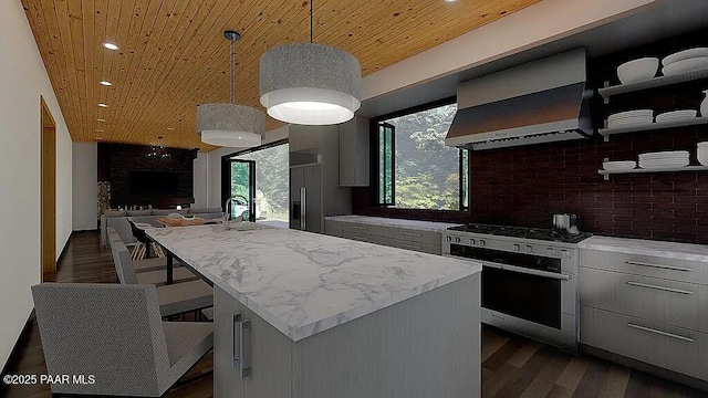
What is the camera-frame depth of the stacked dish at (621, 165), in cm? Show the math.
Edge pixels: (602, 166), (636, 165)
True span parallel to the image plane ≈ 26.4 cm
Apparent span = √((636 − 602)² + (166 − 165)²) = 34 px
Focal length ≈ 330 px
Depth = focal length × true span / apparent span = 330 × 26.4 / 34 = 256.2 cm
